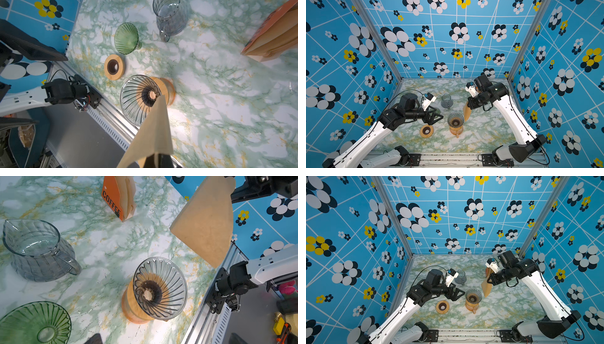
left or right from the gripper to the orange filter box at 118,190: Left.
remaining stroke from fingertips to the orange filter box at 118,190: 0.378 m.
